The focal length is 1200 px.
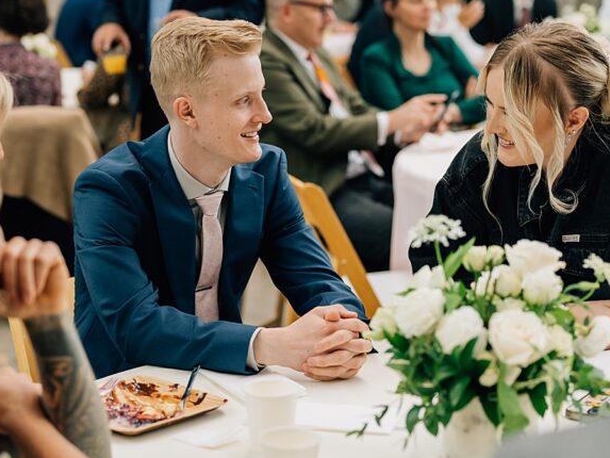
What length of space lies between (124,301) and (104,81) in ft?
9.28

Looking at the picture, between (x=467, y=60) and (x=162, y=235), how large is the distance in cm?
328

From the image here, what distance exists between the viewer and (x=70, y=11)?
255 inches

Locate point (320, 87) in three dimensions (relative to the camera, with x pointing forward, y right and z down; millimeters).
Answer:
(4604, 61, -542)

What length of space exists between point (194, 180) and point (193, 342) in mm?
424

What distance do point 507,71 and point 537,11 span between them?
548cm

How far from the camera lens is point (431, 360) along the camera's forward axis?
1599 millimetres

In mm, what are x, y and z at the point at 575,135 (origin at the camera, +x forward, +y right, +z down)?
(2491, 555, -192)

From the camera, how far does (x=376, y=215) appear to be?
14.1 ft

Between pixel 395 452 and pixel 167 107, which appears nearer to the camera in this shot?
pixel 395 452

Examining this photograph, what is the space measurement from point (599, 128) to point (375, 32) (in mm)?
3286

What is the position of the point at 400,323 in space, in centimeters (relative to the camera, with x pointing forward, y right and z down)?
(157, 12, 12)

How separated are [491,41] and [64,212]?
423 cm

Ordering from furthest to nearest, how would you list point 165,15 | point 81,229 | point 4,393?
point 165,15, point 81,229, point 4,393

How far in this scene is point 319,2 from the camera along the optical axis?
4496 mm

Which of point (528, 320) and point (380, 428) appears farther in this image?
point (380, 428)

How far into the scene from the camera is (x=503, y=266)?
1621 millimetres

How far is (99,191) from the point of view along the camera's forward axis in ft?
7.52

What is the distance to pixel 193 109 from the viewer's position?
2.40 m

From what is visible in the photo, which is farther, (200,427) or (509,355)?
(200,427)

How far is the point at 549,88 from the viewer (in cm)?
244

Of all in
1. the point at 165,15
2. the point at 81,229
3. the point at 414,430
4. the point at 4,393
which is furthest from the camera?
the point at 165,15

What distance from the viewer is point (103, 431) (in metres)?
1.53
